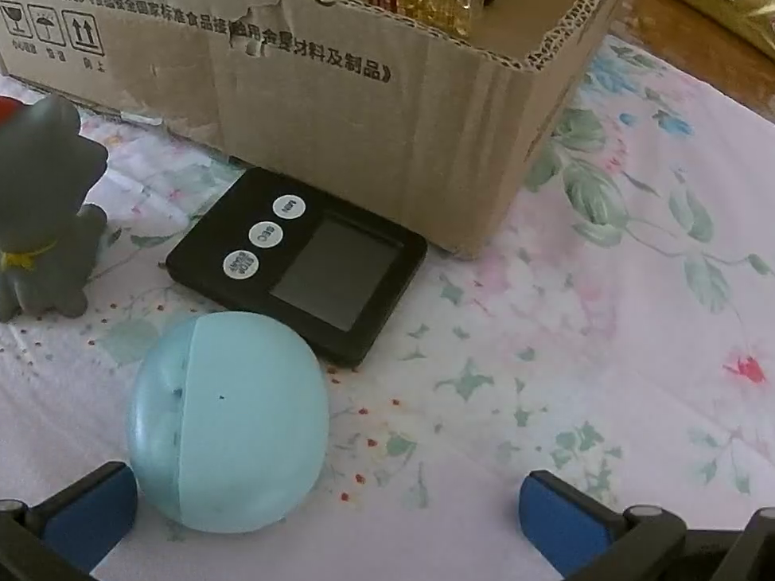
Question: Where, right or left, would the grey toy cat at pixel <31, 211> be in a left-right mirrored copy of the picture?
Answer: right

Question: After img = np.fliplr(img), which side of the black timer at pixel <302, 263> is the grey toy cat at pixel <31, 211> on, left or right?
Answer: right

